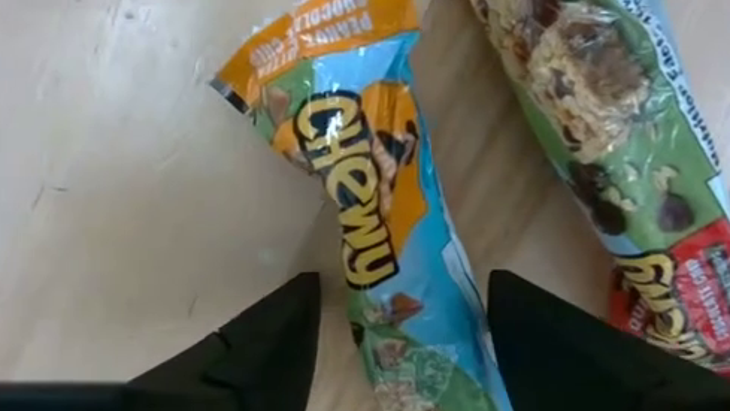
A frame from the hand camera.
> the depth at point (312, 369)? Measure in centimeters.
9.7
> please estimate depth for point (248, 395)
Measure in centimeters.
6.0
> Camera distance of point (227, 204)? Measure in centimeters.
10.3
